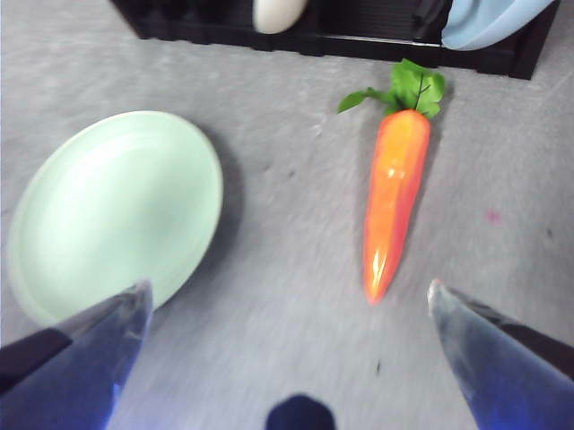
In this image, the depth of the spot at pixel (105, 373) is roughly 10.0 centimeters.
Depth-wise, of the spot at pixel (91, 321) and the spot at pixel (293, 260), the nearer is the spot at pixel (91, 321).
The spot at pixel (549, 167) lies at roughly 29.5 centimeters from the camera.
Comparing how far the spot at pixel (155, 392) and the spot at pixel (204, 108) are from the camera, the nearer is the spot at pixel (155, 392).
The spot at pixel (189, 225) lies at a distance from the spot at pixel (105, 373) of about 25.5 centimeters.
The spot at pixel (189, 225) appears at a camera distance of 34.9 centimeters.
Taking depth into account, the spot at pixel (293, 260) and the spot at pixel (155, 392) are 14.4 centimeters apart.
